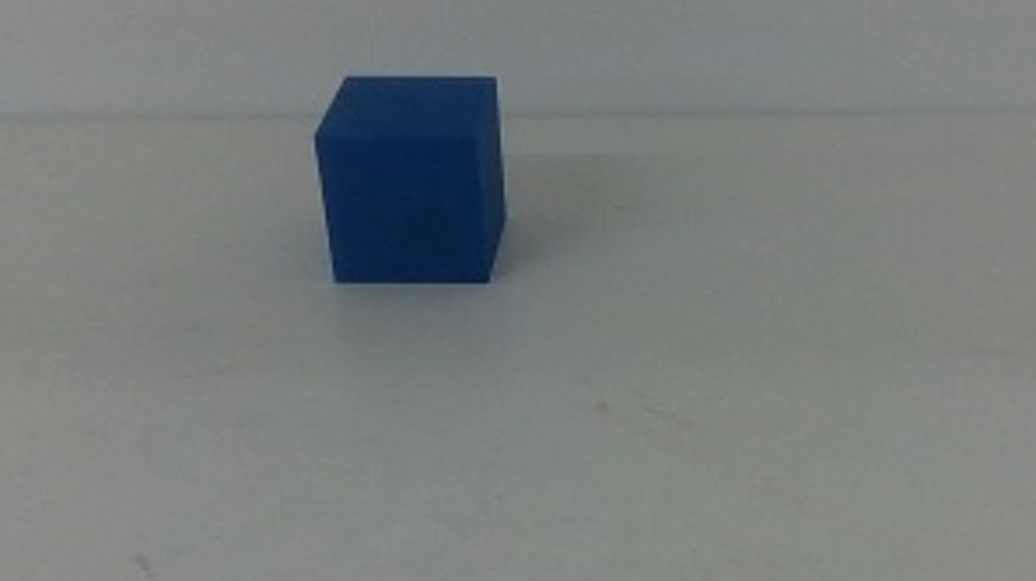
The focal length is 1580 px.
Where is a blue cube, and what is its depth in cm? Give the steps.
Position in the image: (407, 134)
Endpoints: (409, 78), (409, 281)
Apparent size = 281 - 78 = 203 px
True size: about 6.6 cm
Distance from the camera = focal length * true size / apparent size = 1580 * 6.6 / 203 = 51.4 cm
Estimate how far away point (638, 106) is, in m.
0.645
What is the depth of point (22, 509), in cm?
41.8
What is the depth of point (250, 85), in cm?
64.5
